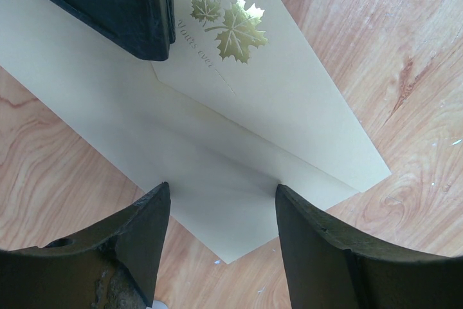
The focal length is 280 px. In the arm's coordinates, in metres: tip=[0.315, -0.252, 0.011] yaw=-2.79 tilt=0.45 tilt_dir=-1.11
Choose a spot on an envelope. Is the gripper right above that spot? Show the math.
Envelope: pixel (233, 129)
Spot straight below the gripper: (223, 188)
Gap right in the picture: about 0.004 m
Gap up in the picture: about 0.035 m
Picture right, in the arm's axes = (cos(yaw), sin(yaw)) = (cos(-2.79), sin(-2.79)) = (-0.939, -0.344)
Picture up, in the arm's axes = (-sin(yaw), cos(yaw)) = (0.344, -0.939)
Move = gap right * picture right + gap up * picture up = 0.004 * (-0.939, -0.344) + 0.035 * (0.344, -0.939) = (0.008, -0.034) m
Target = tip + move = (0.315, -0.252) + (0.008, -0.034) = (0.323, -0.286) m
Length of the move = sqrt(0.008^2 + (-0.034)^2) = 0.035 m
Lined up (within 0.02 m)? 0.035 >= 0.02, so no
